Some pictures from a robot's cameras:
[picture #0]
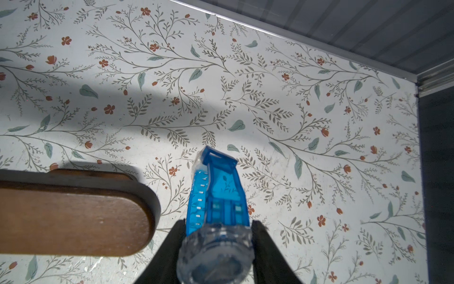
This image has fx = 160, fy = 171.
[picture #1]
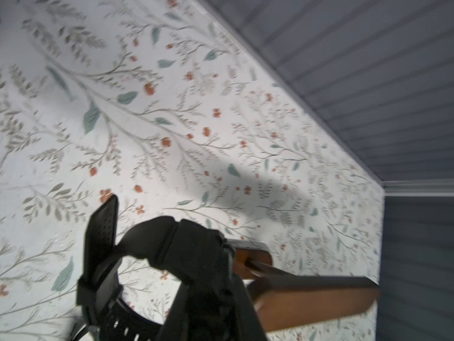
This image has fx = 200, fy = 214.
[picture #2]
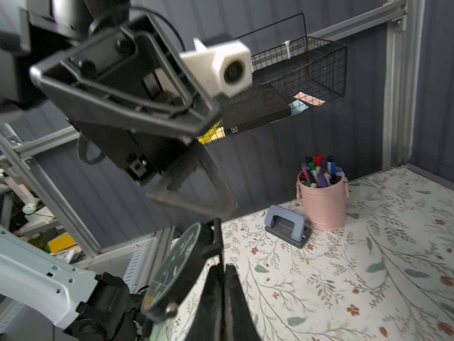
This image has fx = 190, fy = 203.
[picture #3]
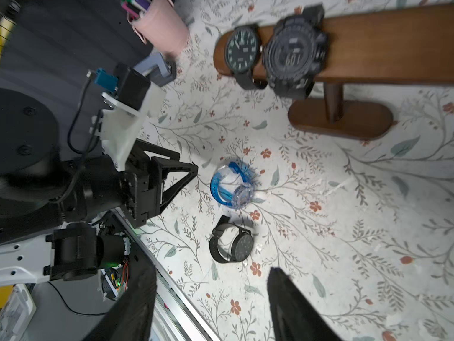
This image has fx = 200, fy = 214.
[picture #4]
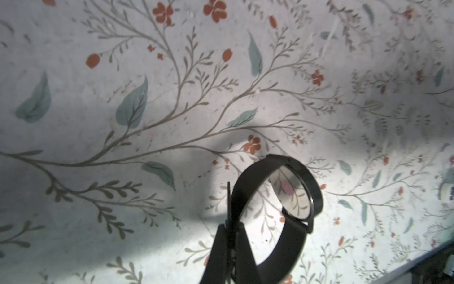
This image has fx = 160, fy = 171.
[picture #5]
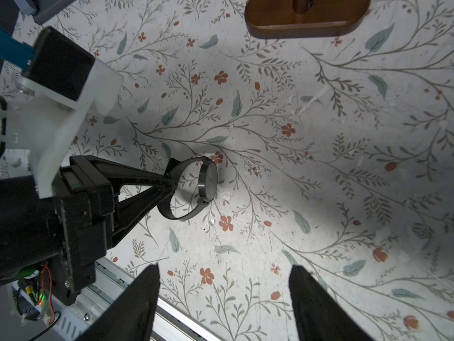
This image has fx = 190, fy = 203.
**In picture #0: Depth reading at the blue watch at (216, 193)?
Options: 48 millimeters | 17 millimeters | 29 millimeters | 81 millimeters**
81 millimeters

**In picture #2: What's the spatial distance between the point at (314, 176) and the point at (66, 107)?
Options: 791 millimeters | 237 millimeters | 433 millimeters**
433 millimeters

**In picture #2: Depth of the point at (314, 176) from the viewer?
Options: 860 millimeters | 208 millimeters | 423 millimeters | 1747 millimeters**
423 millimeters

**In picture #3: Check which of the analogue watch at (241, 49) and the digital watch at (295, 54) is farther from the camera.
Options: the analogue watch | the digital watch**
the analogue watch

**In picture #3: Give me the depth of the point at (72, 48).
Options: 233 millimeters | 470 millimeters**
470 millimeters

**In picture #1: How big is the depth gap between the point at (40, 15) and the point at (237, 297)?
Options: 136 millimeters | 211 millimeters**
136 millimeters

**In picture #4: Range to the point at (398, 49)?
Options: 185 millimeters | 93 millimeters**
185 millimeters

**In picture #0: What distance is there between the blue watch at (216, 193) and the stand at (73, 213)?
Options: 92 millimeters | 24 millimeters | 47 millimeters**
92 millimeters

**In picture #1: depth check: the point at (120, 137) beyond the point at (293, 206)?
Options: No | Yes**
No

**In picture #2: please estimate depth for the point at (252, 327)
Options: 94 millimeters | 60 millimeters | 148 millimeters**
60 millimeters

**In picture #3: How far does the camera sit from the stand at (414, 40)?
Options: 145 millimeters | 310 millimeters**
145 millimeters

